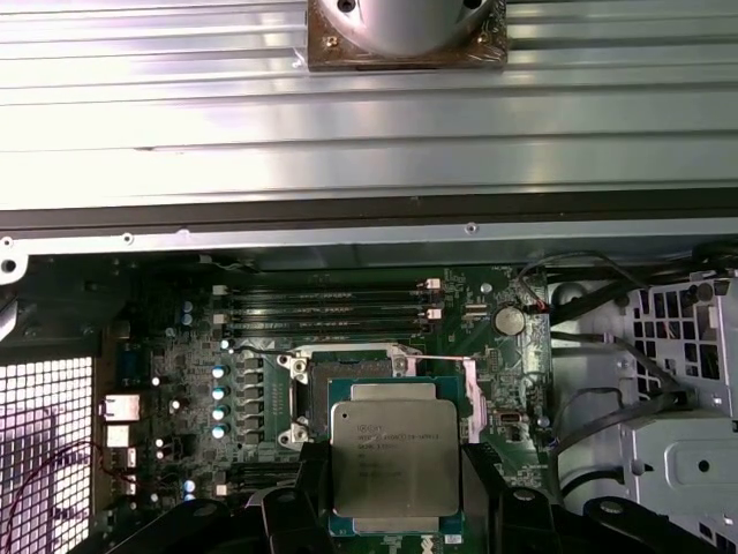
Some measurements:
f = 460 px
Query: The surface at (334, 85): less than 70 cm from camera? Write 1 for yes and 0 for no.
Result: 1
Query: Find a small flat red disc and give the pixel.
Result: I don't see any small flat red disc in this image.
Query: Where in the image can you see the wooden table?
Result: I'd need a view that shows the wooden table, and this one doesn't.
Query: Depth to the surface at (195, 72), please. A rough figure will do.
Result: 37 cm
